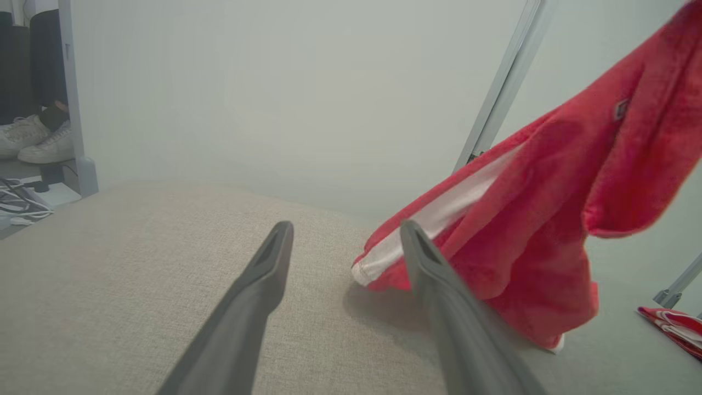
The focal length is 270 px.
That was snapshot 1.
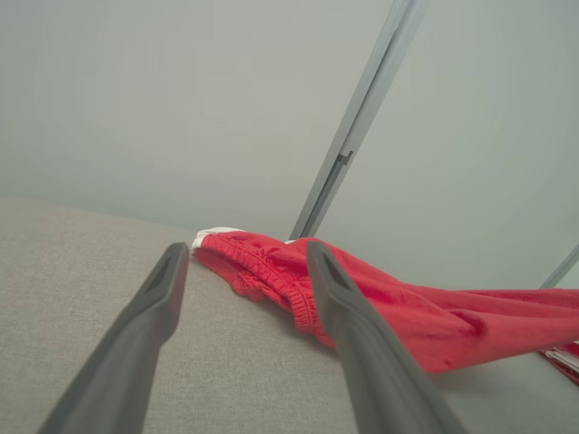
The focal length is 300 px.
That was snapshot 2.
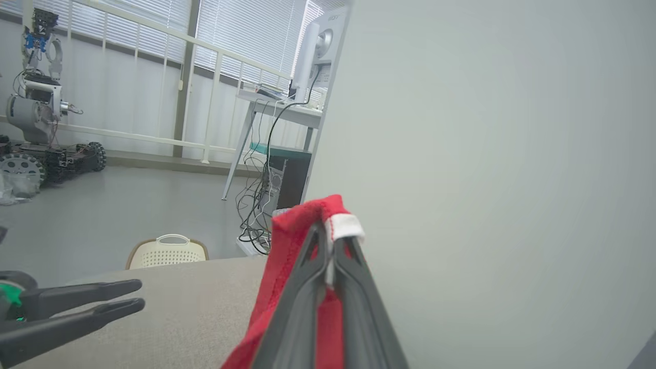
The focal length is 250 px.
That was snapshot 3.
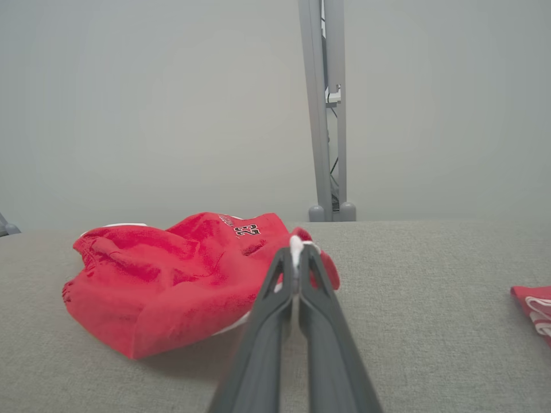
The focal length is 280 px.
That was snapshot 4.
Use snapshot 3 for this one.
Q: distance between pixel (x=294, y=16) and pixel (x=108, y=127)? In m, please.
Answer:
1.841 meters
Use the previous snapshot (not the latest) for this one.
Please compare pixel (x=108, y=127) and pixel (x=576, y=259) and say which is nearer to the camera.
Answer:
pixel (x=576, y=259)
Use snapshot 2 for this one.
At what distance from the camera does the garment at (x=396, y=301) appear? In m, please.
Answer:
0.293 meters
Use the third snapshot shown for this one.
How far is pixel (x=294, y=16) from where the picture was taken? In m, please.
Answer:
2.337 meters
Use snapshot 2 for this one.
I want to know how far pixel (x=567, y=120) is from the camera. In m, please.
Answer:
0.830 meters
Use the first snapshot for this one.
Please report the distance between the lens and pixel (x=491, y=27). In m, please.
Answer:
0.603 meters
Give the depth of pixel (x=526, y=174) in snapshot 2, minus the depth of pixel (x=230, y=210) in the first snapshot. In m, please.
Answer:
0.494 meters
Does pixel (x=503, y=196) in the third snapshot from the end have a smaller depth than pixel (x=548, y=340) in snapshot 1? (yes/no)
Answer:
no
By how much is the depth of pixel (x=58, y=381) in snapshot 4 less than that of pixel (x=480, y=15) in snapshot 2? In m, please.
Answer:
0.406 meters
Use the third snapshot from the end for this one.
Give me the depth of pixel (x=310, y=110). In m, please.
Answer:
0.633 meters
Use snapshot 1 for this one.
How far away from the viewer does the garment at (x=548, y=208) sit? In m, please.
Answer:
0.167 meters
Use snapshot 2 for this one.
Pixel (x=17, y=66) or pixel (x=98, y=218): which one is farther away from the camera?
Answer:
pixel (x=17, y=66)
